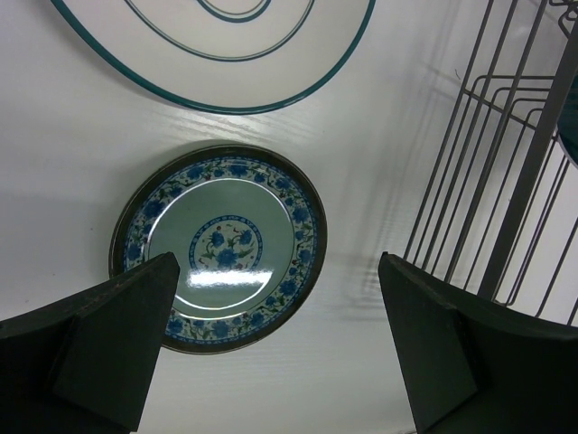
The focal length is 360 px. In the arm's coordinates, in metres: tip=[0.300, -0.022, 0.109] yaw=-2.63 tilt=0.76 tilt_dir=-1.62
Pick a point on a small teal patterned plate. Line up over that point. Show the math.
Small teal patterned plate: pixel (237, 212)
Spot straight below the gripper: (212, 212)
Offset right in the picture ~ 0.018 m
Offset up in the picture ~ -0.002 m
Picture right, in the arm's axes = (cos(yaw), sin(yaw)) = (cos(-2.63), sin(-2.63)) = (-0.872, -0.490)
Picture up, in the arm's axes = (-sin(yaw), cos(yaw)) = (0.490, -0.872)
Move = offset right * picture right + offset up * picture up = 0.018 * (-0.872, -0.490) + (-0.002) * (0.490, -0.872) = (-0.017, -0.007) m
Target = tip + move = (0.300, -0.022) + (-0.017, -0.007) = (0.283, -0.029) m
Distance to move = sqrt((-0.017)**2 + (-0.007)**2) = 0.018 m
Lined up before the move (within 0.02 m)? 0.018 < 0.02, so yes
